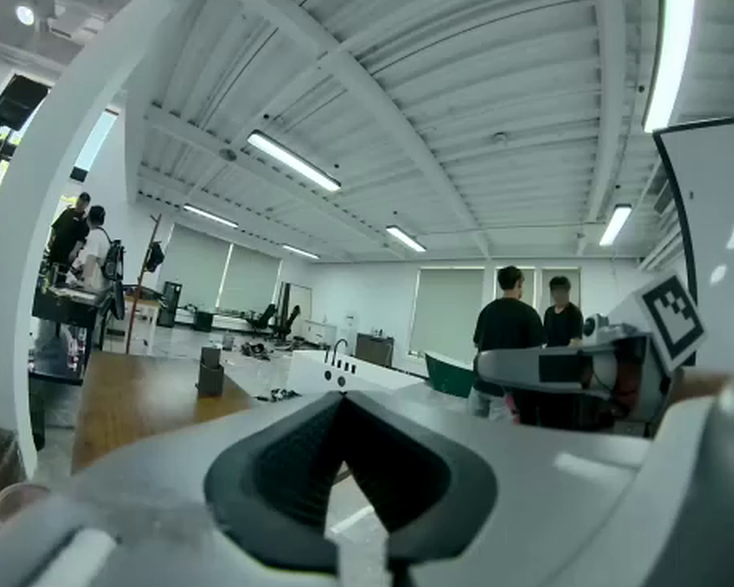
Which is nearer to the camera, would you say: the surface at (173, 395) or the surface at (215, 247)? The surface at (173, 395).
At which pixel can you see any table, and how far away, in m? (128, 397), 0.50m
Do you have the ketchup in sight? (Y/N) N
